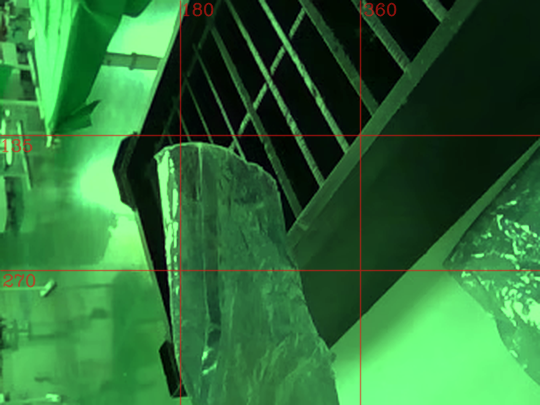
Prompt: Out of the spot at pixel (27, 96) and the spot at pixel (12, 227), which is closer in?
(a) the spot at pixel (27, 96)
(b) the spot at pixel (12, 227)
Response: a

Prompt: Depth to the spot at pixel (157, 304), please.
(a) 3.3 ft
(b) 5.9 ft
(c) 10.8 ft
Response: c

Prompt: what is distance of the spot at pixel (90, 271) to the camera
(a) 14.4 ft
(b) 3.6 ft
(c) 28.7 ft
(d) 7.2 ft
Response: a

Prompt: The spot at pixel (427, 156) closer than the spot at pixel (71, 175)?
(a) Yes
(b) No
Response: a

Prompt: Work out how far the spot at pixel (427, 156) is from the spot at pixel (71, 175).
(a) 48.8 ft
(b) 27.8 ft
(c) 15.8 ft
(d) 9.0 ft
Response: c

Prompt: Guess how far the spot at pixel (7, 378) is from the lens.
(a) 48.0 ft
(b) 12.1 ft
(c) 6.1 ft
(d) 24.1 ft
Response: d

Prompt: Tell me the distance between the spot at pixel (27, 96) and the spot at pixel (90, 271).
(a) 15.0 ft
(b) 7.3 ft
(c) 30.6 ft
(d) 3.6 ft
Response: b

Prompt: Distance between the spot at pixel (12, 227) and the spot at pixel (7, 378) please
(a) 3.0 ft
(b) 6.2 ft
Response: b

